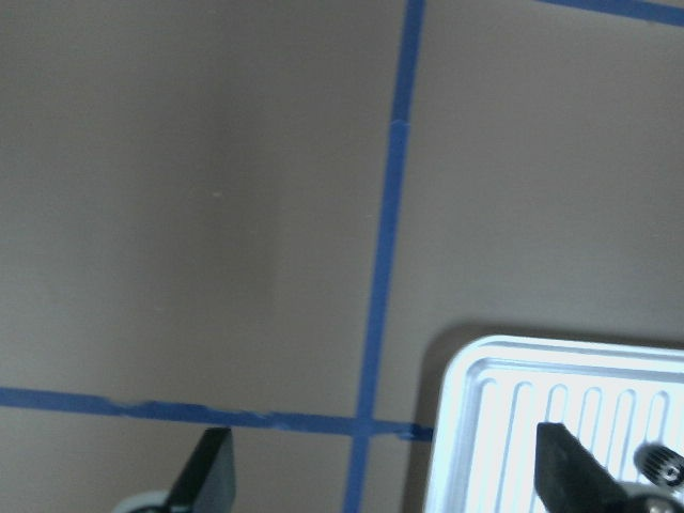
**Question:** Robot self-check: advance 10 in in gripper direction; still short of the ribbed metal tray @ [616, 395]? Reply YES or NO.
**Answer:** NO

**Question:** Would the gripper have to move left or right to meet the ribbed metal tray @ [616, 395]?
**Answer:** right

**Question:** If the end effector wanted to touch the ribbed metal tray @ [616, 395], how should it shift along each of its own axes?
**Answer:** right 5.5 in, then down 1.2 in, then forward 4.5 in

